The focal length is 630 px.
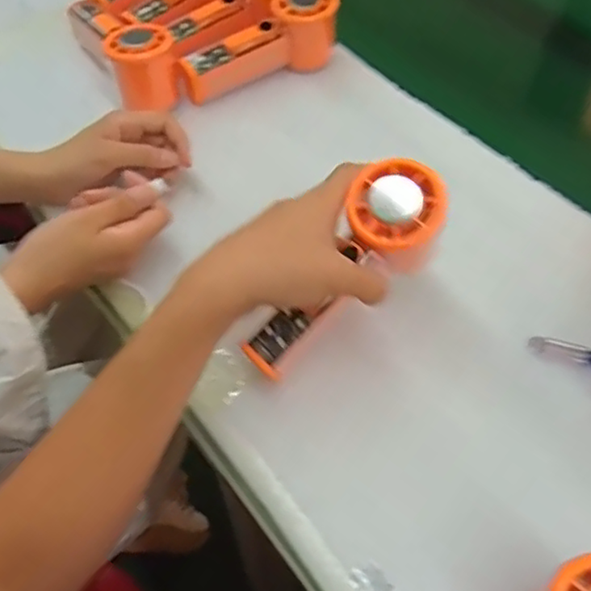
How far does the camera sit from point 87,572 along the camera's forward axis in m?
0.338

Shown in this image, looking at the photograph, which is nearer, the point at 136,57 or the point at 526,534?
the point at 526,534

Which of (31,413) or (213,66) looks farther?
(213,66)

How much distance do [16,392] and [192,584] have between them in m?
0.802

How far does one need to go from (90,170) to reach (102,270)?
98 millimetres

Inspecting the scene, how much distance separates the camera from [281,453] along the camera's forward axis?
14.99 inches

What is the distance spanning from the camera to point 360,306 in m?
0.412

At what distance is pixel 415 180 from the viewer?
0.378 m

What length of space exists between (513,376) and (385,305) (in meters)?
0.092

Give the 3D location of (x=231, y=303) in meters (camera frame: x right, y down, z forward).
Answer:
(-0.034, 0.004, 0.329)

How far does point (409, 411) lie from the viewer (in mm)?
403

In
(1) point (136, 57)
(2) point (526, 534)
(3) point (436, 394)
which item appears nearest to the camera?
(2) point (526, 534)

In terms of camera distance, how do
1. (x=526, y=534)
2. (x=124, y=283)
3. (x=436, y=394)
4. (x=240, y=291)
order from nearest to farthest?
1. (x=240, y=291)
2. (x=526, y=534)
3. (x=436, y=394)
4. (x=124, y=283)

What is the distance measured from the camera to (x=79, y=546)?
335 mm

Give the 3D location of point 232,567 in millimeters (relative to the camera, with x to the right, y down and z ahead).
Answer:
(-105, 456, 1049)

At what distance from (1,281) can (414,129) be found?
38.3cm

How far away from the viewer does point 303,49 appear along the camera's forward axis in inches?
23.38

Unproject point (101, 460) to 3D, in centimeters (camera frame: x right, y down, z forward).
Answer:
(-10.5, 8.9, 33.6)

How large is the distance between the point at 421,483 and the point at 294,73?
399 millimetres

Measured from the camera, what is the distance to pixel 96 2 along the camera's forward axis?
0.615 m

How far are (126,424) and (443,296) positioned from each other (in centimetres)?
21.9

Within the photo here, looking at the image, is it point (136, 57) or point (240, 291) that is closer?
point (240, 291)

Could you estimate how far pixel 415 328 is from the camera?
1.363 ft
